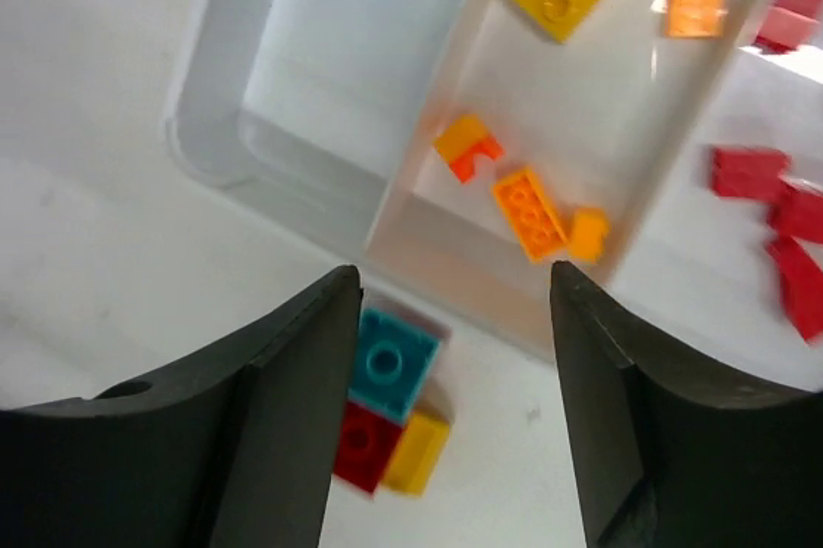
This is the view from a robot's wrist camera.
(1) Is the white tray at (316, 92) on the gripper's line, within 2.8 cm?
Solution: no
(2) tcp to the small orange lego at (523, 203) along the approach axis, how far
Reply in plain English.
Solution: The small orange lego at (523, 203) is 5.2 cm ahead.
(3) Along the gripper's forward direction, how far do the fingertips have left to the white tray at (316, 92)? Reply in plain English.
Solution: 9.8 cm in the pointing direction.
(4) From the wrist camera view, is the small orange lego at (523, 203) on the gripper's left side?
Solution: no
